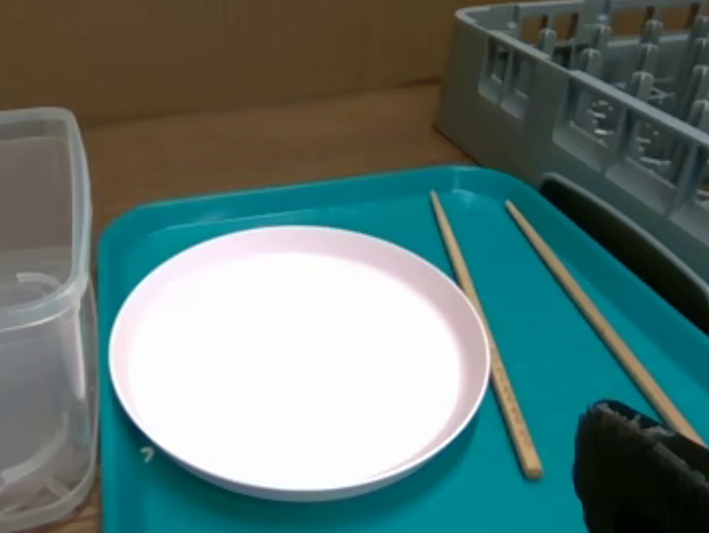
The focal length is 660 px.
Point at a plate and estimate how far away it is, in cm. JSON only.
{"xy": [298, 342], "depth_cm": 34.4}
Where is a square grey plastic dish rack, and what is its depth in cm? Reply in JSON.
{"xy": [659, 75], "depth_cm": 61.4}
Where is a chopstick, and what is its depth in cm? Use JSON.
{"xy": [531, 463], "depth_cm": 27.9}
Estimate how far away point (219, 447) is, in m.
0.29
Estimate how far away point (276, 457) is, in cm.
28.2
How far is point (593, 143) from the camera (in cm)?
42.1
